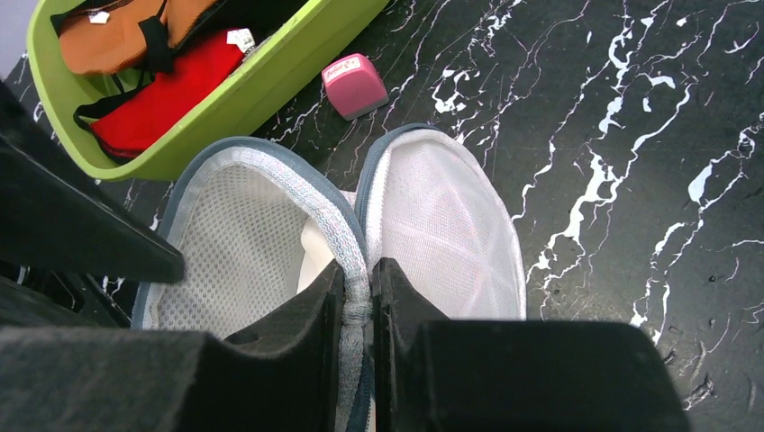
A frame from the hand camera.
Input: Looking at the small pink block, how wide is it?
Output: Just about 1.7 in.
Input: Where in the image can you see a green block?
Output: I don't see a green block.
